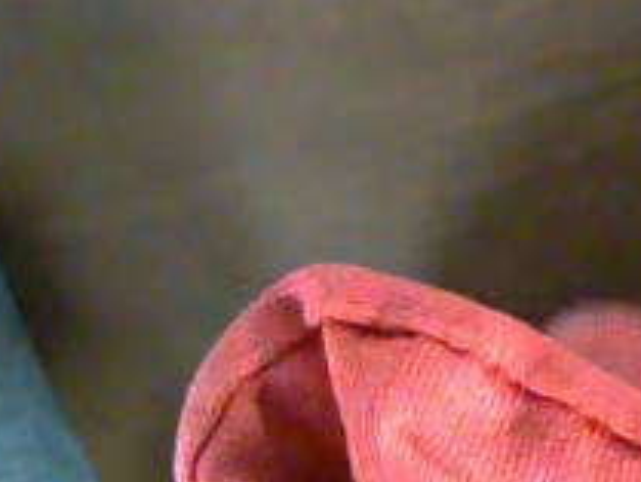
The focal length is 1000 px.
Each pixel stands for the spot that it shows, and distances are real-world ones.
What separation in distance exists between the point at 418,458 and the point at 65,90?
196 millimetres

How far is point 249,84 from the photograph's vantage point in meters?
0.25

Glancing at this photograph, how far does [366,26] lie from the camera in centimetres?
24.2

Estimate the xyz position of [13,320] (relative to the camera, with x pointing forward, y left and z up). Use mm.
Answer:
(260, 75, -20)

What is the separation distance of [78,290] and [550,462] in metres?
0.20

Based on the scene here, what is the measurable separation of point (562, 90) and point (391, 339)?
0.521ft

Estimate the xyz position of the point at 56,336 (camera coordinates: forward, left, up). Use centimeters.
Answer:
(27.4, 6.8, -2.5)

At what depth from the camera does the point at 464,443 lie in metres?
0.09

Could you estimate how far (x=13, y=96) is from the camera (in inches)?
10.40

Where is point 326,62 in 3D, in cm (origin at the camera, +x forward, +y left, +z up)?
(24.6, -0.2, 4.3)

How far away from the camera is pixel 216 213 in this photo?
0.850ft

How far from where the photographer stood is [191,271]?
0.864ft

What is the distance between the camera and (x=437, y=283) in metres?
0.25

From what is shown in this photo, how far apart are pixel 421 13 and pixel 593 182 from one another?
2.29 inches

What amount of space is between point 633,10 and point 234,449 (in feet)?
0.57

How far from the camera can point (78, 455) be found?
0.26m

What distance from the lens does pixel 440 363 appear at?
90mm
